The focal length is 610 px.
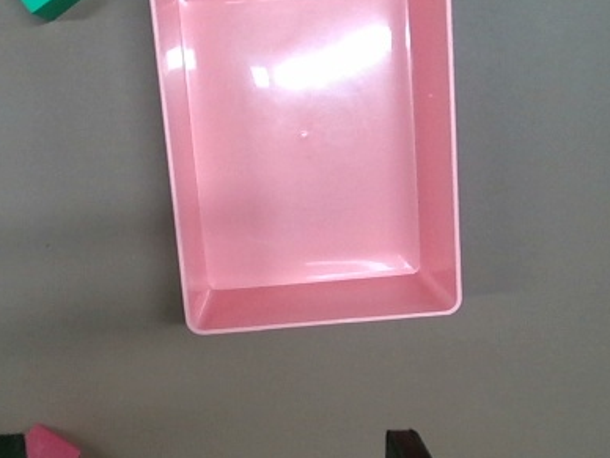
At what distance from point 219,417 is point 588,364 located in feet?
1.301

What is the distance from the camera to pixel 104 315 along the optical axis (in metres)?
0.626

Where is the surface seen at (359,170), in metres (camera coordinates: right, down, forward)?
(0.053, -0.058, 0.614)

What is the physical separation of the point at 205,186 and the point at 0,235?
0.717 ft

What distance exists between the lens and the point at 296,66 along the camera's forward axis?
58.9 cm

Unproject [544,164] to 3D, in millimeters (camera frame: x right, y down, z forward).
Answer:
(236, -64, 624)

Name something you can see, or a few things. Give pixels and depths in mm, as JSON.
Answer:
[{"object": "pink bin", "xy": [308, 131], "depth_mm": 602}]

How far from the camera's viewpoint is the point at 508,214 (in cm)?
63.2

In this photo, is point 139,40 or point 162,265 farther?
point 162,265

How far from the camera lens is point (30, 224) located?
1.970ft

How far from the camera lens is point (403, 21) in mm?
586

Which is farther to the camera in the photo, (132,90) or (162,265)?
(162,265)

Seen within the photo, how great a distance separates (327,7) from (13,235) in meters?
0.389

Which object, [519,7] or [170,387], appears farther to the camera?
[170,387]

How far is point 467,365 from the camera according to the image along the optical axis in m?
0.664

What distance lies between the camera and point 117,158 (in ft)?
1.947

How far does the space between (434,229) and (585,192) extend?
16.9cm

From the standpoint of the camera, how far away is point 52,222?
1.974ft
